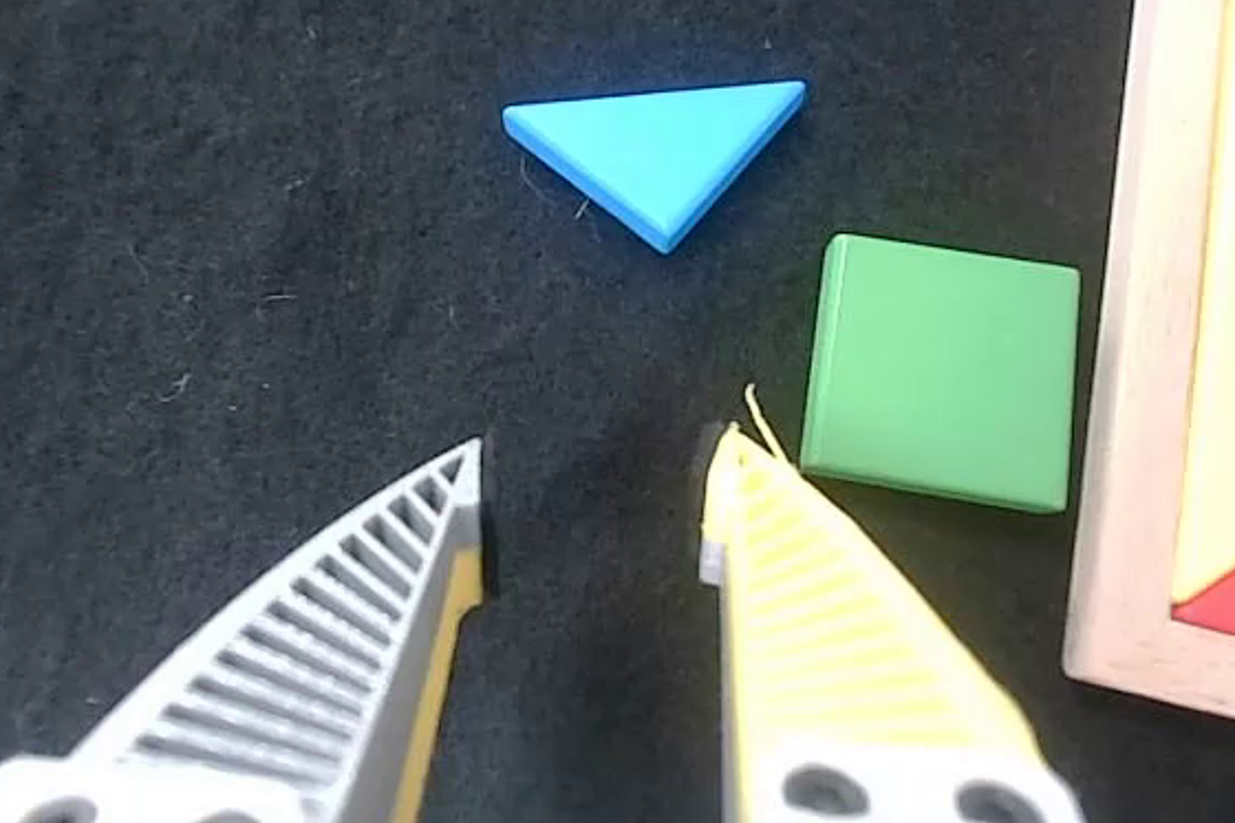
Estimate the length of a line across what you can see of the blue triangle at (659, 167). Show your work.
Real size ≈ 2.6 cm
Endpoints: (653, 93), (667, 251)
Size in pixels = √((667 - 653)² + (251 - 93)²) = 159 px
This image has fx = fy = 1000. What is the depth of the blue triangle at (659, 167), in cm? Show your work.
Depth = focal length · real size / size in pixels = 1000 · 2.6 / 159 = 16.4 cm
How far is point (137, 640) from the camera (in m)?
0.151
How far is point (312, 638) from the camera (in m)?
0.096
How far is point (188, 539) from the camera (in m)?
0.154
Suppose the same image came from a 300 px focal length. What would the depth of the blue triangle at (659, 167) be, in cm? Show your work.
Depth = focal length · real size / size in pixels = 300 · 2.6 / 159 = 4.9 cm
